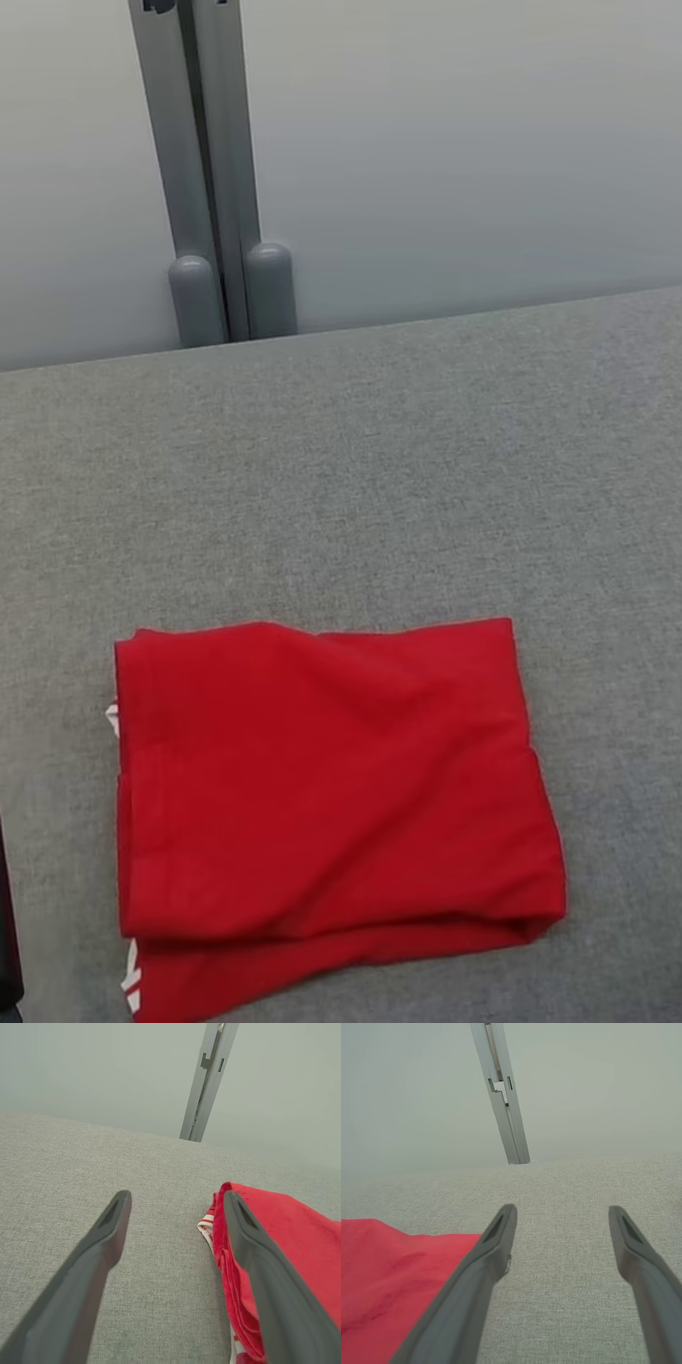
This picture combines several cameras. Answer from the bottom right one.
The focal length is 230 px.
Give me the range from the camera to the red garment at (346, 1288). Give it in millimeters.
Approximately 232 millimeters.
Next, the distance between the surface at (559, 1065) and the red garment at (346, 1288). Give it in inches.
Roughly 25.0 inches.
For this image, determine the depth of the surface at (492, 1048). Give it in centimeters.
I'd say 63.8 centimeters.
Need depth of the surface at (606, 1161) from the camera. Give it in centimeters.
Looks like 40.4 centimeters.
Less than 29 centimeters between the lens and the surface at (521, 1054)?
no
